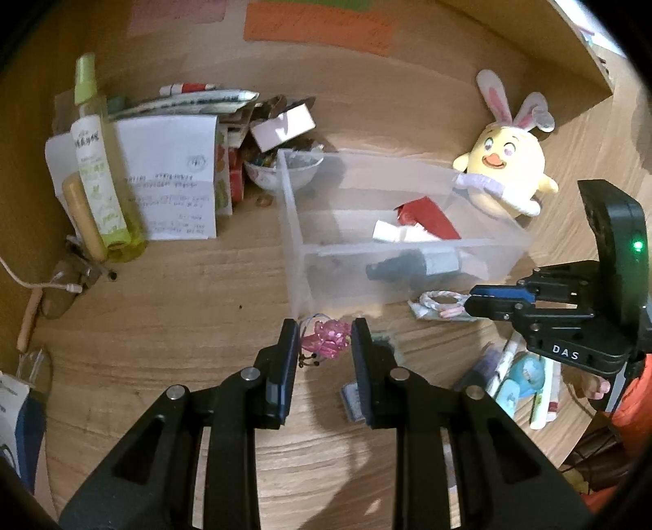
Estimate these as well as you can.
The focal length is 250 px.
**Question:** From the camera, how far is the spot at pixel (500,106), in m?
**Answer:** Close to 0.304 m.

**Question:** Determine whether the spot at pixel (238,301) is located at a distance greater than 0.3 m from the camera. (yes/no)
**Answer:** no

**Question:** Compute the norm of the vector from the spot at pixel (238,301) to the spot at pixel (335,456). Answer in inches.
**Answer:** I get 5.6 in.

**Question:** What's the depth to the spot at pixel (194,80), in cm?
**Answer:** I'd say 23.7 cm.

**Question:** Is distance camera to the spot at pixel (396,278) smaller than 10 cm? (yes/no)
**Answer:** no

